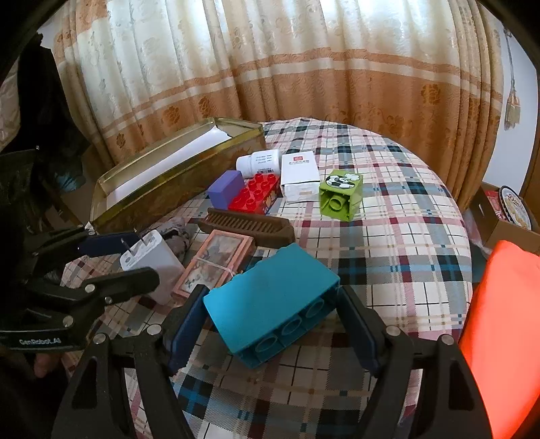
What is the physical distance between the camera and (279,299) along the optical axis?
0.095 m

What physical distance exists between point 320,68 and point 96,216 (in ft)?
1.967

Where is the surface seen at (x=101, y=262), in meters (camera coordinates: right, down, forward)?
(-0.222, 0.040, 0.198)

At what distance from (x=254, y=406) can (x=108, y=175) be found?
43.9cm

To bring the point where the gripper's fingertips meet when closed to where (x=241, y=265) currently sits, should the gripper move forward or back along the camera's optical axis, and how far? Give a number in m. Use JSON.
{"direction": "forward", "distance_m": 0.027}

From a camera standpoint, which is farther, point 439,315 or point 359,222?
point 359,222

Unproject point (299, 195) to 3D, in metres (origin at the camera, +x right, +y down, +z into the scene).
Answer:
(0.027, -0.036, 0.203)

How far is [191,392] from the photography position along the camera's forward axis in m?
0.090

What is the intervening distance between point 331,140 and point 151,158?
352 millimetres

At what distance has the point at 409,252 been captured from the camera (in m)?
0.135

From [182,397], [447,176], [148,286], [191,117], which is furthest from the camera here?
[191,117]

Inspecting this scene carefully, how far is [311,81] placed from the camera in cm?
46.9

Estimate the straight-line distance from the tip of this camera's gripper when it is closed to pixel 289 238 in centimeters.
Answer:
4.8

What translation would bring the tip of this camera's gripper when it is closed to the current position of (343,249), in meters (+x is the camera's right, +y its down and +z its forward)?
(0.054, -0.023, 0.028)

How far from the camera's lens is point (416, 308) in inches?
4.04

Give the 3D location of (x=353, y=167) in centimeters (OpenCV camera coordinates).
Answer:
(10.4, -8.4, 24.5)

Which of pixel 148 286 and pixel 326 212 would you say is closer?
pixel 148 286

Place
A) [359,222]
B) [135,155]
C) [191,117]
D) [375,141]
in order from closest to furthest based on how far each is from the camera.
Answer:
1. [359,222]
2. [375,141]
3. [135,155]
4. [191,117]

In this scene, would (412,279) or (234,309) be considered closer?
(234,309)

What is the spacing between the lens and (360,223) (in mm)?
173

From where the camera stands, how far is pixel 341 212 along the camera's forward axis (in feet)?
0.603

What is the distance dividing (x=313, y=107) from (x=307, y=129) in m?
0.243

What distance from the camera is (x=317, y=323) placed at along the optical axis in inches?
4.53

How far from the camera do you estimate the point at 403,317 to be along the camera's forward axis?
0.332 ft

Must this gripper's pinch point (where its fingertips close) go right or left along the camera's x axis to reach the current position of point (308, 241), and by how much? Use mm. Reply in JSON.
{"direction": "right", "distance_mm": 29}

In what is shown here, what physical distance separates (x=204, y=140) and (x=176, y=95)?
0.491 m

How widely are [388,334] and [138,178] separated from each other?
1.464ft
